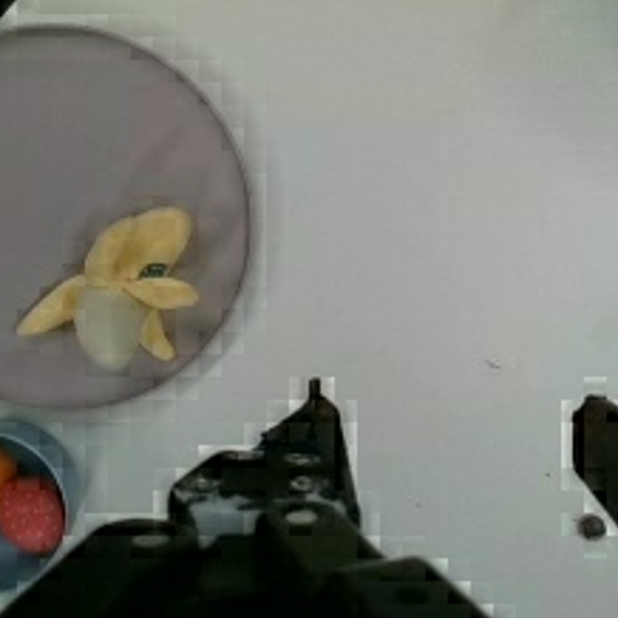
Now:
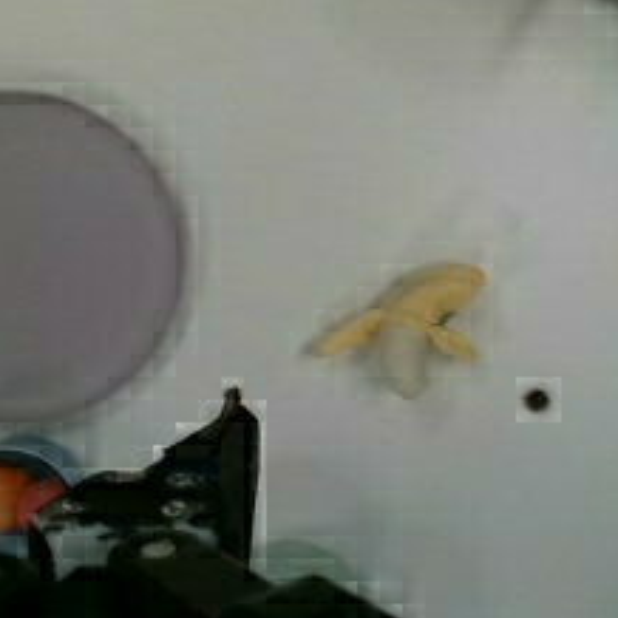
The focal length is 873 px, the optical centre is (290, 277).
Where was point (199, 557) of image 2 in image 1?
on the gripper
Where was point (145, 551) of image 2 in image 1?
on the gripper
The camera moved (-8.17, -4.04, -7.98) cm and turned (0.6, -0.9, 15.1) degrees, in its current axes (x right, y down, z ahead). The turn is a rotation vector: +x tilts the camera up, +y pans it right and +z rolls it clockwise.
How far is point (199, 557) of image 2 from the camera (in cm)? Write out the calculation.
In image 1: it moves with the camera, so can't triangulate
Estimated depth ≈ 10.1 cm
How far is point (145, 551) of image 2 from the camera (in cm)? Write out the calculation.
In image 1: it moves with the camera, so can't triangulate
Estimated depth ≈ 10.3 cm
